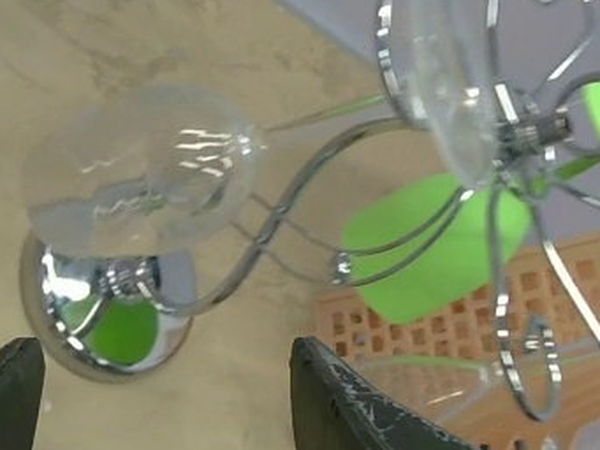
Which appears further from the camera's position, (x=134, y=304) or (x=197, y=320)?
(x=197, y=320)

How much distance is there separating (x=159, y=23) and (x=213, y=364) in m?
0.314

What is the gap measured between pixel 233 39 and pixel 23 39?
0.805 feet

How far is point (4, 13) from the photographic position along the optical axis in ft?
1.632

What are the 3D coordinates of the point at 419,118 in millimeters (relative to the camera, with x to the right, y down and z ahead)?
(35, -32, 210)

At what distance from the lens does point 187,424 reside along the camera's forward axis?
53.0 centimetres

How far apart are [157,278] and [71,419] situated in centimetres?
12.4

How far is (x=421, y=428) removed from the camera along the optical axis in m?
0.097

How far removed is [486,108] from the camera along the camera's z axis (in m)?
0.235

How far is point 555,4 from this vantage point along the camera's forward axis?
0.835m

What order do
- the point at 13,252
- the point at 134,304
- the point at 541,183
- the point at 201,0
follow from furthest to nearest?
1. the point at 201,0
2. the point at 134,304
3. the point at 13,252
4. the point at 541,183

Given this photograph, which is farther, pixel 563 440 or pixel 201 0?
pixel 563 440

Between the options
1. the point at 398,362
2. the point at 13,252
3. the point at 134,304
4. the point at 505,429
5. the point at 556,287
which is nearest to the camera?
the point at 13,252

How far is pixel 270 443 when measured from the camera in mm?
592

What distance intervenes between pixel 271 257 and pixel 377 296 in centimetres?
22.5

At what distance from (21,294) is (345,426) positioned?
1.335 feet

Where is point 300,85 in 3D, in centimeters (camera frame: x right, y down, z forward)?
(-0.2, -15.4, 76.5)

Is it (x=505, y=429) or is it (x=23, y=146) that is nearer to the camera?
(x=23, y=146)

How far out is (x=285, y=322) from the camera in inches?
25.49

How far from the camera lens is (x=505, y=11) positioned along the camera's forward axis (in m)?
0.846

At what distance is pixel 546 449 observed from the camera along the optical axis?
797 millimetres

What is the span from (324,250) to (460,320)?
0.598 feet

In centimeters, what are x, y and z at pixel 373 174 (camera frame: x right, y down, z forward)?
(8.4, -5.9, 82.8)
